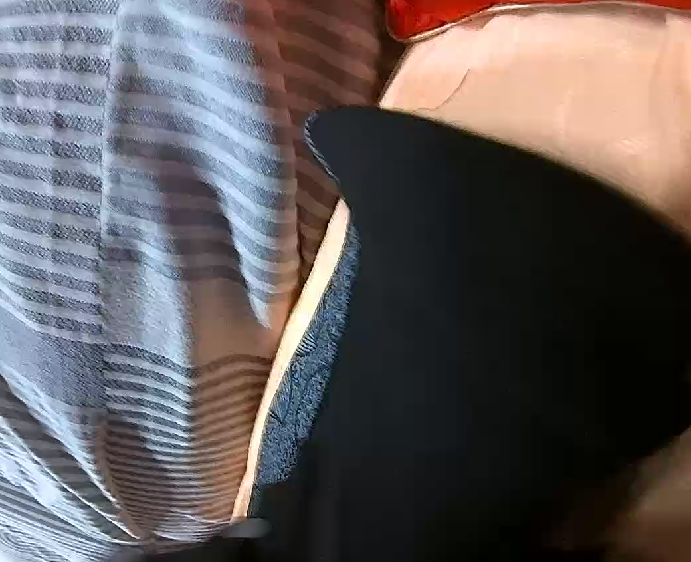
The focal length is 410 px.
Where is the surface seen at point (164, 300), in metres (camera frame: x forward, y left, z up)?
(0.212, 0.101, -0.008)

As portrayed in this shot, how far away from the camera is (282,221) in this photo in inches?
7.92

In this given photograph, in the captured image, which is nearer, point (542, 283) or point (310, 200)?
point (542, 283)

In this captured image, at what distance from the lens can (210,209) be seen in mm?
197

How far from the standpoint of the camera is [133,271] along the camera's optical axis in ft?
0.652

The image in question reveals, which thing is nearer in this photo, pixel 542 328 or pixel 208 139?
pixel 542 328

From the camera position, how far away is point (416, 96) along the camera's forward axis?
0.157 meters

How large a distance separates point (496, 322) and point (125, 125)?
6.94 inches

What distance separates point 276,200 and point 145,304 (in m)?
0.095

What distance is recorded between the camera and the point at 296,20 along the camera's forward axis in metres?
0.153

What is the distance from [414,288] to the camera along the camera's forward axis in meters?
0.115

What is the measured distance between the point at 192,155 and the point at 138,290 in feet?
0.264

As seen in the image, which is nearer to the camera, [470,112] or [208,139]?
[470,112]

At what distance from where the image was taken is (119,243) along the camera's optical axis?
18.9 cm

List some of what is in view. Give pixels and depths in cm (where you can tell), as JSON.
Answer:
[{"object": "pants", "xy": [492, 291], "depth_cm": 9.6}, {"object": "waistband", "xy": [319, 346]}]

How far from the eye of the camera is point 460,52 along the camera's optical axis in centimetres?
13.6

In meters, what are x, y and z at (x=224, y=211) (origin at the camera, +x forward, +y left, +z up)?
(0.199, 0.061, 0.037)

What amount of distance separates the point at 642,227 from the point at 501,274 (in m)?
0.037
